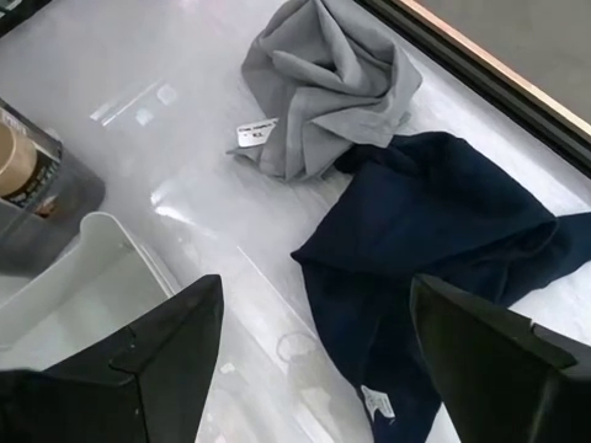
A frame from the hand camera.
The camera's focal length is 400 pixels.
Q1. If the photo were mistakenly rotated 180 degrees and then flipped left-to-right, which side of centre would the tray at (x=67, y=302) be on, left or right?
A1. left

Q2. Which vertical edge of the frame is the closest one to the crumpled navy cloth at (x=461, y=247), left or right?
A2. right

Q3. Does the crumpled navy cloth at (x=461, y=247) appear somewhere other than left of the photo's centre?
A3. yes

